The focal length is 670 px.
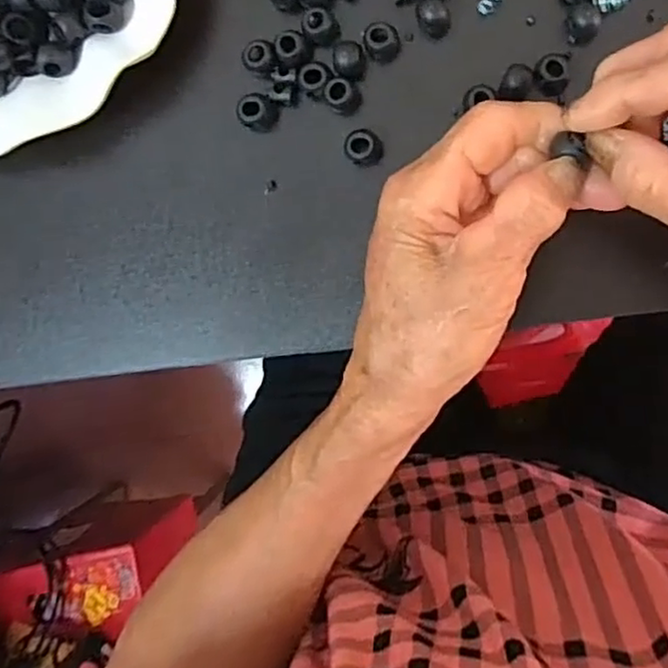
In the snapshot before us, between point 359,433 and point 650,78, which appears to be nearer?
point 650,78

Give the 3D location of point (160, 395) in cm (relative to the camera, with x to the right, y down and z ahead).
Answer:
(-35.6, 10.1, 156.5)

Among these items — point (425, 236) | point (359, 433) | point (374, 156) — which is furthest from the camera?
point (374, 156)

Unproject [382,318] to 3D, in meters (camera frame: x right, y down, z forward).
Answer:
(0.019, -0.008, 0.238)

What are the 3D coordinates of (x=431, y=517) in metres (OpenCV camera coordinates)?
(0.058, 0.093, 0.400)

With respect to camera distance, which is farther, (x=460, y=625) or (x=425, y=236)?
(x=460, y=625)

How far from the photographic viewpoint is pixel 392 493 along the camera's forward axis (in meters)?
0.433

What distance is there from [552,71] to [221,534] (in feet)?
0.803

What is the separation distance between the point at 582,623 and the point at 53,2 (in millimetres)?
354

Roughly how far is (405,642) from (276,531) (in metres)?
0.064

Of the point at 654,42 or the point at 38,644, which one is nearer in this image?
the point at 654,42

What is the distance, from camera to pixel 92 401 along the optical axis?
146.3cm

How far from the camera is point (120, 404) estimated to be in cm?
150.6

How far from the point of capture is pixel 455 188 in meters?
0.226

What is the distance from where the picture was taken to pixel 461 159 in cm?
22.4

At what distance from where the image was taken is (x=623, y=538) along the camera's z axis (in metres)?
0.351

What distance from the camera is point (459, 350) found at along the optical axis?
228mm

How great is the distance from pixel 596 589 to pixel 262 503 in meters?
0.167

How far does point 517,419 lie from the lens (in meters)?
0.529

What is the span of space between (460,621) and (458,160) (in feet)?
0.643

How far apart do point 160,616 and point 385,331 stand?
0.180 metres

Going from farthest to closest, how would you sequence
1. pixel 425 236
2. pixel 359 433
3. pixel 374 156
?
1. pixel 374 156
2. pixel 359 433
3. pixel 425 236

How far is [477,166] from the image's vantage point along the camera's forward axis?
22.8 cm
